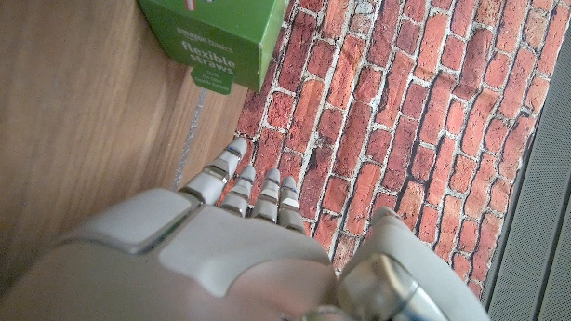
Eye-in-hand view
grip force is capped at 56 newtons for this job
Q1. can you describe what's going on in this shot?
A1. a pale grey robot hand reaches in from the bottom, with its fingers over a mat or sheet printed with red bricks. a green box of flexible straws sits near the top, by a brown wood-look surface. there's a dark grey textured strip along the right side.

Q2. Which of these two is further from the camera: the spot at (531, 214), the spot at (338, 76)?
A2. the spot at (531, 214)

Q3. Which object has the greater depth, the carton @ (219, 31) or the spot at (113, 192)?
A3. The spot at (113, 192).

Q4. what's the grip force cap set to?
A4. 56 newtons

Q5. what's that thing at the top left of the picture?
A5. a green box of flexible straws

